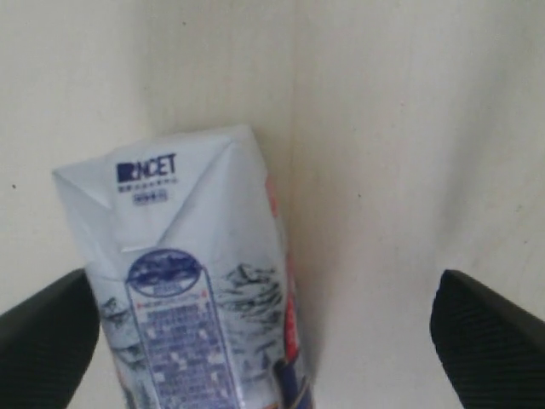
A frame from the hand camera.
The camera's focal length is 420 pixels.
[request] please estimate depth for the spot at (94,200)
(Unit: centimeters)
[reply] 9
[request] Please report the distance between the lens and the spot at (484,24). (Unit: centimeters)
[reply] 12
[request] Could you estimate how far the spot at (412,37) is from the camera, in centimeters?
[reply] 12
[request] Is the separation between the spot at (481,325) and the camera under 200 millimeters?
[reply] Yes.
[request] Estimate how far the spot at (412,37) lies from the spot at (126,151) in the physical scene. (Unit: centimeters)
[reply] 9
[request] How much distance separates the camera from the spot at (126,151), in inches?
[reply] 4
